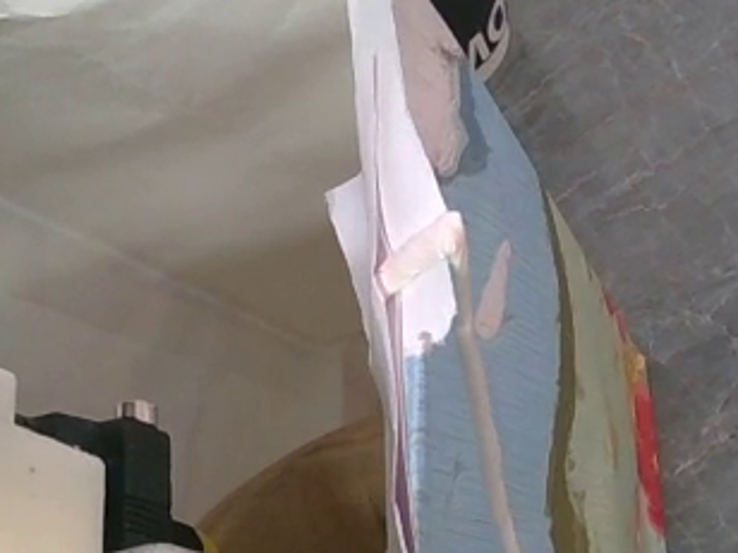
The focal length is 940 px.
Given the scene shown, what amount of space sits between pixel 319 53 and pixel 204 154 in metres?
0.045

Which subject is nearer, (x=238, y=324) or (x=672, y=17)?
(x=238, y=324)

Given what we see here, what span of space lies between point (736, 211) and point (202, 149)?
22.5cm

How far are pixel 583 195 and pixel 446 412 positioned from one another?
29.8 cm

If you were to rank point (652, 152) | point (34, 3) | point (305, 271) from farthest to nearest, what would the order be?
point (652, 152) > point (305, 271) > point (34, 3)

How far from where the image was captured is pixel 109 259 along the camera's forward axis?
0.824 feet

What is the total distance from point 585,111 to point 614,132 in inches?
0.70

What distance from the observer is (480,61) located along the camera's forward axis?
0.415 metres

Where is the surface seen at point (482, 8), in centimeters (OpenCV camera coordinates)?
(4.8, -11.0, 39.3)

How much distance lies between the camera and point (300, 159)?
0.223 meters

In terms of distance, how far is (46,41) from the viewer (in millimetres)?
191

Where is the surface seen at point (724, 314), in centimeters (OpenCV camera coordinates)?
(13.3, 1.4, 34.1)

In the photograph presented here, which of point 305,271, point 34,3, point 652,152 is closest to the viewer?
point 34,3

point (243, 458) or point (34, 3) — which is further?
point (243, 458)

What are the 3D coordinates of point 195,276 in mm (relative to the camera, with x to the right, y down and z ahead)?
(-48, 0, 266)

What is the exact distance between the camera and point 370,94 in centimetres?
12.0

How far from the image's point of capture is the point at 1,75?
19.8cm

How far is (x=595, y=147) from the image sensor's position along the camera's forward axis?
392 millimetres

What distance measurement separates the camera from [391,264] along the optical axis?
0.353 feet

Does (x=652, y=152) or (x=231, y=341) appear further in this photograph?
(x=652, y=152)

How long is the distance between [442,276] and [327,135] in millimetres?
116

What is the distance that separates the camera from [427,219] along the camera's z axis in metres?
0.107

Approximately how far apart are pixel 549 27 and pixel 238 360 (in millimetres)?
232
